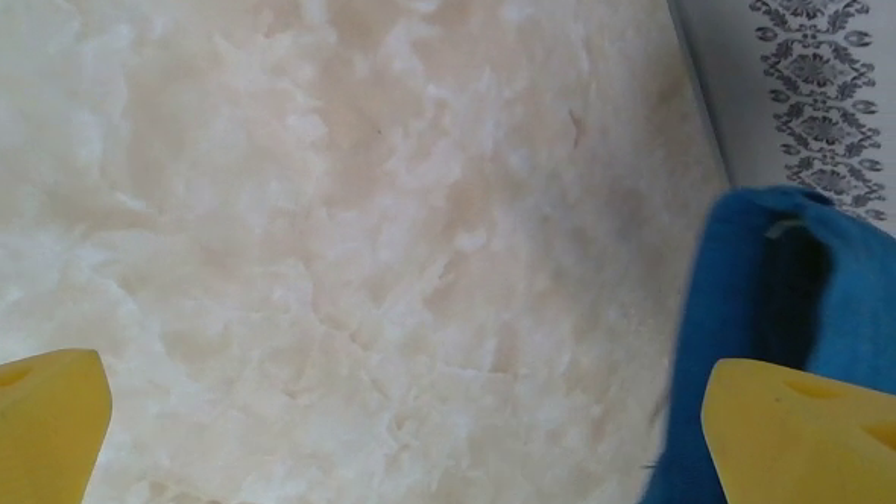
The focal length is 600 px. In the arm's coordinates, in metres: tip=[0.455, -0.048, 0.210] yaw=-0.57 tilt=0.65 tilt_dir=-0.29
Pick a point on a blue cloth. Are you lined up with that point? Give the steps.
Blue cloth: at (796, 278)
Spot straight below the gripper: (130, 141)
Gap right in the picture ≈ 0.231 m
Gap up in the picture ≈ -0.061 m
Picture right, in the arm's axes = (cos(yaw), sin(yaw)) = (cos(-0.57), sin(-0.57)) = (0.842, -0.540)
Picture up, in the arm's axes = (-sin(yaw), cos(yaw)) = (0.540, 0.842)
Move = gap right × picture right + gap up × picture up = 0.231 × (0.842, -0.540) + (-0.061) × (0.540, 0.842) = (0.162, -0.176) m
New position = tip + move = (0.455, -0.048) + (0.162, -0.176) = (0.617, -0.224) m
Distance to move = √(0.162² + (-0.176)²) = 0.239 m
Lined up (within 0.02 m)? 0.239 ≥ 0.02, so no
